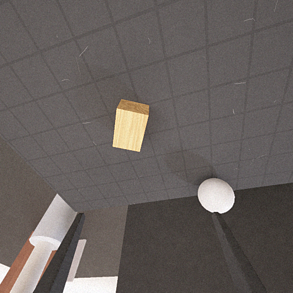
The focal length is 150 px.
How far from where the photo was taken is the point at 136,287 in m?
0.465

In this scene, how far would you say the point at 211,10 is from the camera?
0.141 meters

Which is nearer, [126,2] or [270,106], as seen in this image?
[126,2]

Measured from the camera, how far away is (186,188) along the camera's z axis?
29.3 centimetres

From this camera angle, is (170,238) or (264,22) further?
(170,238)

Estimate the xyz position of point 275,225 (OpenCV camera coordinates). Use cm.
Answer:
(42.3, 26.0, 49.3)

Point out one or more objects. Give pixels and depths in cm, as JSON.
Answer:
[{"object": "block", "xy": [130, 125], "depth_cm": 18.0}, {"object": "ball", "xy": [216, 195], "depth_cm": 23.2}]

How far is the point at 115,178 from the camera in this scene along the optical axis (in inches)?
11.15

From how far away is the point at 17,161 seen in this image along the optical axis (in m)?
1.570

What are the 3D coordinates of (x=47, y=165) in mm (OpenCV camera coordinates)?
(-177, 33, 268)

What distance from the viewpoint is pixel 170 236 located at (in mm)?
555

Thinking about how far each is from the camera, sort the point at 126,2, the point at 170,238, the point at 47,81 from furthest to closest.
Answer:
the point at 170,238 > the point at 47,81 > the point at 126,2

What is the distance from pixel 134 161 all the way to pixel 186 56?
168 millimetres

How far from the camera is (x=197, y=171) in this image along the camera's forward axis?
26.5cm

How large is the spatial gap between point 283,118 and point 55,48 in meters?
0.293

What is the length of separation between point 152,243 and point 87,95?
1.850 ft

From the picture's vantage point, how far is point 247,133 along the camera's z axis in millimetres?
217
